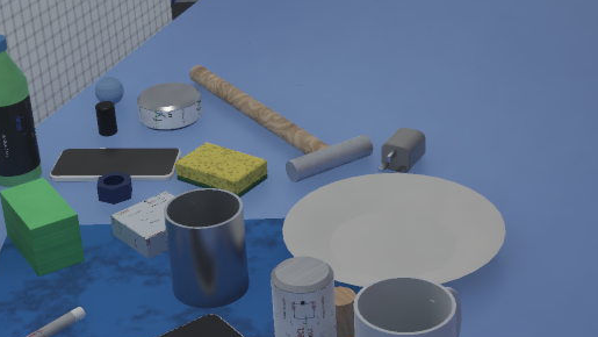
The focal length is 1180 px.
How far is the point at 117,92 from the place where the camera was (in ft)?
5.25

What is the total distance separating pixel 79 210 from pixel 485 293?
0.48 meters

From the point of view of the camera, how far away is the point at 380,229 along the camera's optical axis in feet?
4.23

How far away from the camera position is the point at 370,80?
1.65 m

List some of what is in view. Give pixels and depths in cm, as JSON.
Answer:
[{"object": "block", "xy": [42, 227], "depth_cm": 122.3}, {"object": "plug", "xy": [402, 150], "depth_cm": 139.5}]

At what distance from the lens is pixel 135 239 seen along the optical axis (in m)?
1.27

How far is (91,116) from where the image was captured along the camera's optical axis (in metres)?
1.59

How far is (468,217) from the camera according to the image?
4.223ft

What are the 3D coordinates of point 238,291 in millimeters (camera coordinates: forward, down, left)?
(1188, 124, 61)

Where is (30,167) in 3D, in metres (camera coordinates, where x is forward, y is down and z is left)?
(1.425, 0.000, 0.328)

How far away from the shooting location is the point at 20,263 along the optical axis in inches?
50.02

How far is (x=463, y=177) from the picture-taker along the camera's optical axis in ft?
4.57

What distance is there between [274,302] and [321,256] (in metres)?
0.25
